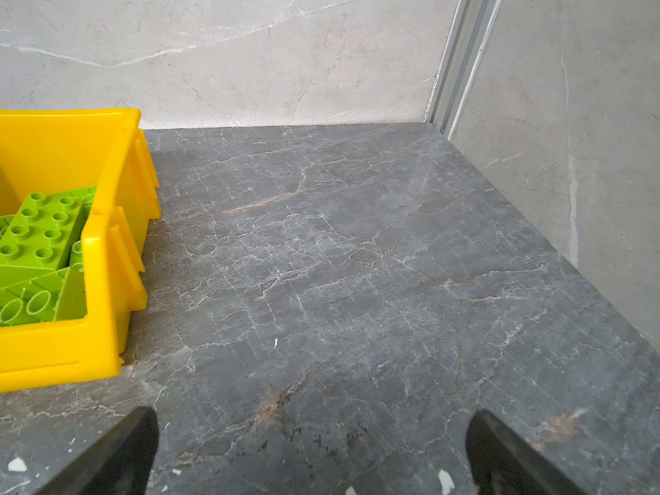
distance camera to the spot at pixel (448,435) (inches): 7.1
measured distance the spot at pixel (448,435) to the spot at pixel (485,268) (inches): 5.5
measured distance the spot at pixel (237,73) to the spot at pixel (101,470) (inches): 16.7
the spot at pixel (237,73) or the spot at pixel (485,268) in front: spot at pixel (485,268)
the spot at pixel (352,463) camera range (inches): 6.6
